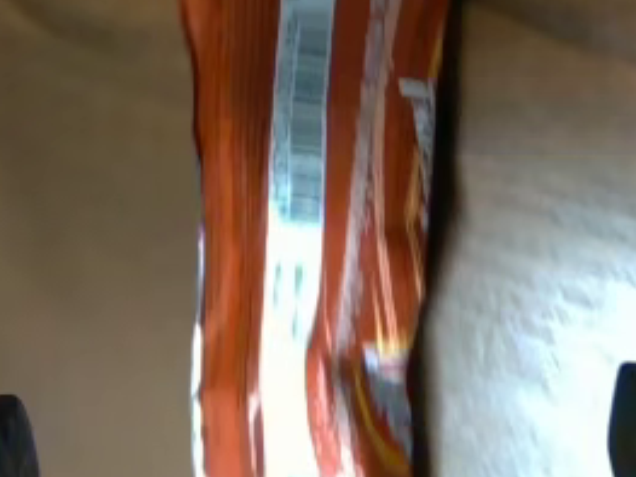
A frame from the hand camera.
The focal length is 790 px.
Q: Let me know the depth of pixel [327, 260].
A: 11.6cm
Q: From the camera, how far is pixel [371, 257]?
A: 11.5cm
Q: Depth reading at pixel [557, 412]?
A: 12.9cm
Q: Estimate, in the real 3D scene, the distance from pixel [371, 257] to pixel [557, 412].
A: 4.2cm
Q: Determine the distance from pixel [243, 277] to pixel [576, 39].
A: 6.1cm
